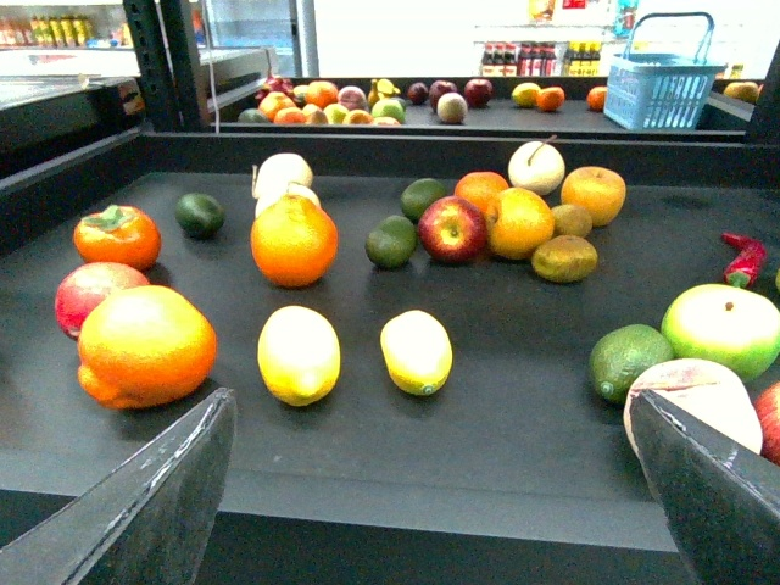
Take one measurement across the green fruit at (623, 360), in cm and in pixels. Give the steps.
Physical size ≈ 7.3 cm
Endpoints: (593, 387), (657, 330)
Apparent size = √((657 - 593)² + (387 - 330)²) = 86 px
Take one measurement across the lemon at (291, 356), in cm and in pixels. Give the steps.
Physical size ≈ 6.7 cm
Endpoints: (257, 356), (340, 356)
Apparent size = 340 - 257 = 83 px
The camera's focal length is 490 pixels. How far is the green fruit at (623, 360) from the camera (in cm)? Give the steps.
Distance = focal length · physical size / apparent size = 490 · 7.3 / 86 = 41.6 cm
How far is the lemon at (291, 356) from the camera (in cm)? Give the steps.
Distance = focal length · physical size / apparent size = 490 · 6.7 / 83 = 39.6 cm
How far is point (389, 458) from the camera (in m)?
0.35
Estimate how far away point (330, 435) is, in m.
0.37
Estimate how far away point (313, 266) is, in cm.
55.9
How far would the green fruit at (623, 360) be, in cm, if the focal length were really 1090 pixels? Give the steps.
Distance = focal length · physical size / apparent size = 1090 · 7.3 / 86 = 92.5 cm
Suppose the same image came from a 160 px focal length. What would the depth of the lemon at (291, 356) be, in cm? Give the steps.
Distance = focal length · physical size / apparent size = 160 · 6.7 / 83 = 12.9 cm
